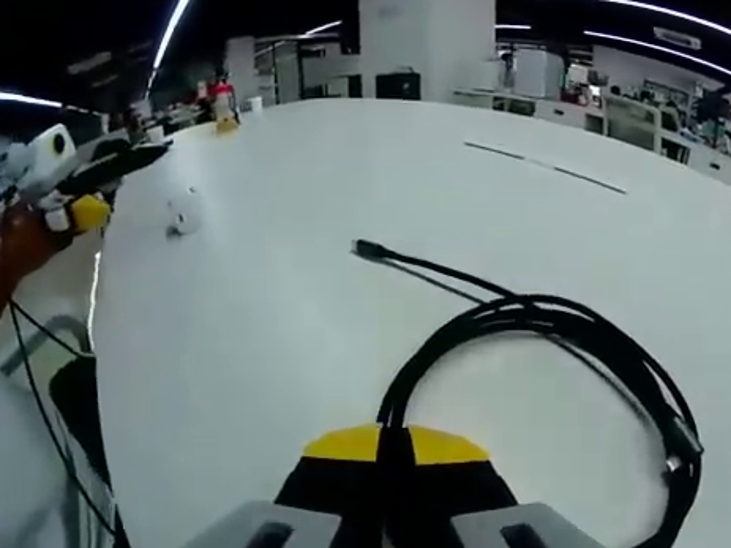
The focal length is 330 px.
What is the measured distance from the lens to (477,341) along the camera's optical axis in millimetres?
165

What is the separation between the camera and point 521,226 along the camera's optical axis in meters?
0.27

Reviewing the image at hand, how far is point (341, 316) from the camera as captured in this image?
195 millimetres

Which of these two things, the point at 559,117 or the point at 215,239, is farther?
the point at 559,117

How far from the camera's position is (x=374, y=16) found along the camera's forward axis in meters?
2.78

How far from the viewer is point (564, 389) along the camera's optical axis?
13.4cm

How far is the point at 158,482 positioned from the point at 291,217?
10.32 inches

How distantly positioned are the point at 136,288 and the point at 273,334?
159mm

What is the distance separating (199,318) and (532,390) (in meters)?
0.20

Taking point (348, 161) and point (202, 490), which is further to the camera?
point (348, 161)

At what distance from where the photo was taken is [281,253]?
263mm

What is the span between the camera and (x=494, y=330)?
6.39 inches

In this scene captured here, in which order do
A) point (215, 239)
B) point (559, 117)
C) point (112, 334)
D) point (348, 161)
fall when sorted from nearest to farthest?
1. point (112, 334)
2. point (215, 239)
3. point (348, 161)
4. point (559, 117)

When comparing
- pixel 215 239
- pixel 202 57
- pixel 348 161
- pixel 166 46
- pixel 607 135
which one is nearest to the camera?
pixel 215 239

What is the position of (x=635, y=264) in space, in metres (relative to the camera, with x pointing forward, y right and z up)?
(0.213, 0.226, 0.010)

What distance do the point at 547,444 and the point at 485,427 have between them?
1.15 inches

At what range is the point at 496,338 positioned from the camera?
165 mm

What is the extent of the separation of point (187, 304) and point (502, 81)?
10.191ft

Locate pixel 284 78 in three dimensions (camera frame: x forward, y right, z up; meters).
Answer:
(6.399, -1.886, 4.382)

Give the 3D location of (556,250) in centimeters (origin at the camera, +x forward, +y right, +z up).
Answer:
(23.8, 15.4, 2.0)

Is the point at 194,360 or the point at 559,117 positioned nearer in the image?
the point at 194,360

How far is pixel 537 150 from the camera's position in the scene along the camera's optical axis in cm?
52.4

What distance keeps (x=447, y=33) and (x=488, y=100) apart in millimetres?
800
